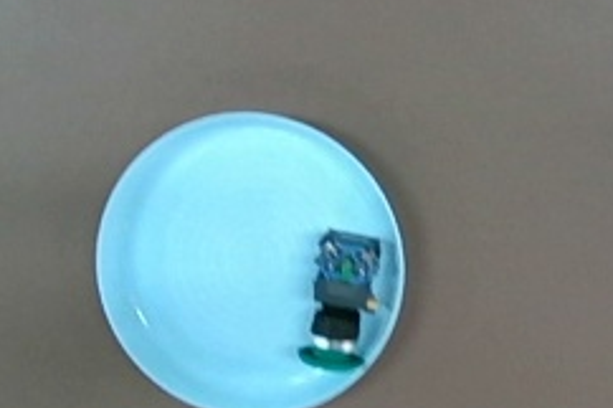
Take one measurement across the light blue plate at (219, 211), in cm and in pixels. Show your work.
Real span ≈ 18.3 cm
Opposite edges: (97, 264), (404, 264)
Span in pixels = 404 - 97 = 307 px
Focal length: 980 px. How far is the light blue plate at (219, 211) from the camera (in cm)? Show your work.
Depth = focal length · real span / span in pixels = 980 · 18.3 / 307 = 58.4 cm
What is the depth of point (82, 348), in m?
0.610
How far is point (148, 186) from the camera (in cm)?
59.0
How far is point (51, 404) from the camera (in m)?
0.614
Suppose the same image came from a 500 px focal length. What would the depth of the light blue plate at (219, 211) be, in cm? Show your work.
Depth = focal length · real span / span in pixels = 500 · 18.3 / 307 = 29.8 cm
